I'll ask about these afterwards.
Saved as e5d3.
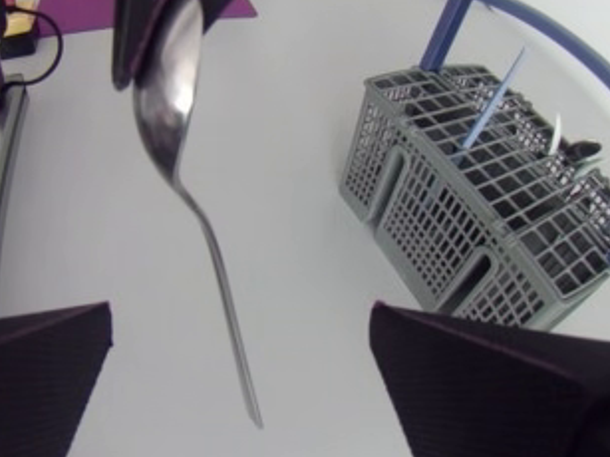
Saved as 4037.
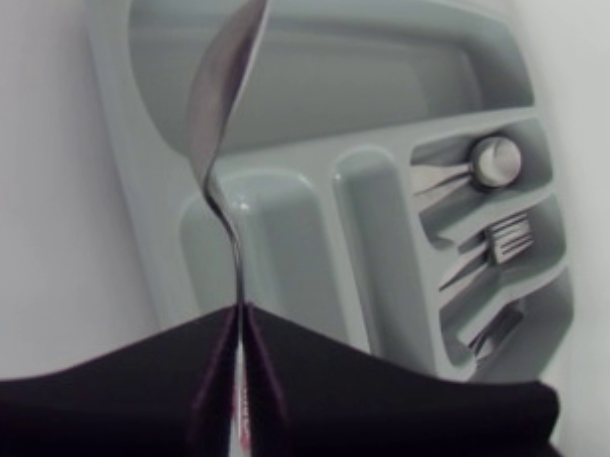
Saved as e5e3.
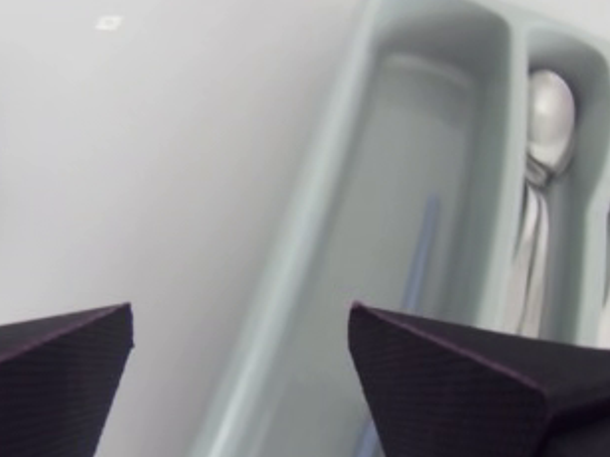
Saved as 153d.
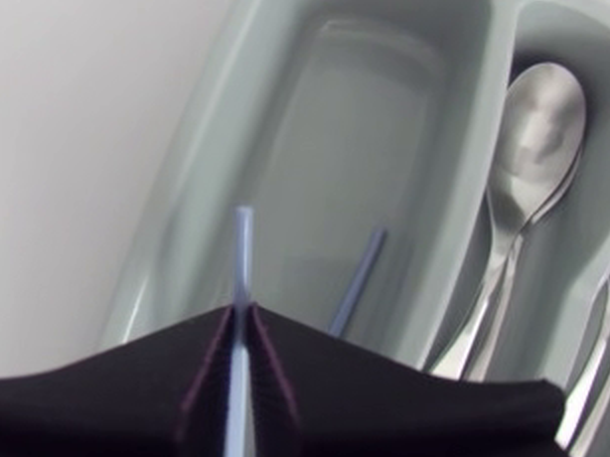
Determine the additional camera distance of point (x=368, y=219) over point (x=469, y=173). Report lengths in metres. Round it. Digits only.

0.05

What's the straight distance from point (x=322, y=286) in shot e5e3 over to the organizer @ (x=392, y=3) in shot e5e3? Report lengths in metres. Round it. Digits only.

0.16

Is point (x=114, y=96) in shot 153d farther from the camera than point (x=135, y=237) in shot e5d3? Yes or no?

no

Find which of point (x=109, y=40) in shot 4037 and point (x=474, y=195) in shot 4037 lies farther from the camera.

point (x=474, y=195) in shot 4037

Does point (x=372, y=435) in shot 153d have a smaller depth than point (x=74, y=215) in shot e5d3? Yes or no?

yes

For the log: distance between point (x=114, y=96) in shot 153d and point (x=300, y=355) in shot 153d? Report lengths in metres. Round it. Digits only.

0.18

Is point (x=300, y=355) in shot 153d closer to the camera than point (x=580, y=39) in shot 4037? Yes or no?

yes

